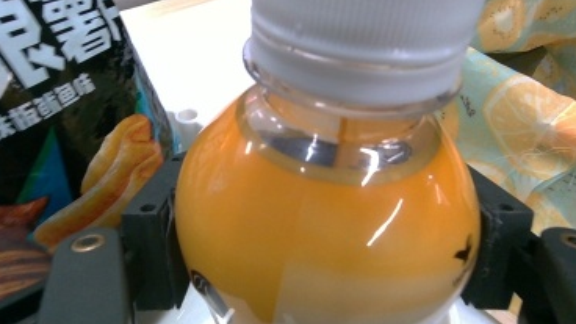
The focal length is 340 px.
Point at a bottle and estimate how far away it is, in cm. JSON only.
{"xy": [329, 216], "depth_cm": 5.8}
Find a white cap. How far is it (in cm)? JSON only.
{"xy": [363, 25], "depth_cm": 4.8}
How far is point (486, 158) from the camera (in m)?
0.166
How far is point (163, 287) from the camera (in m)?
0.072
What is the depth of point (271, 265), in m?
0.060
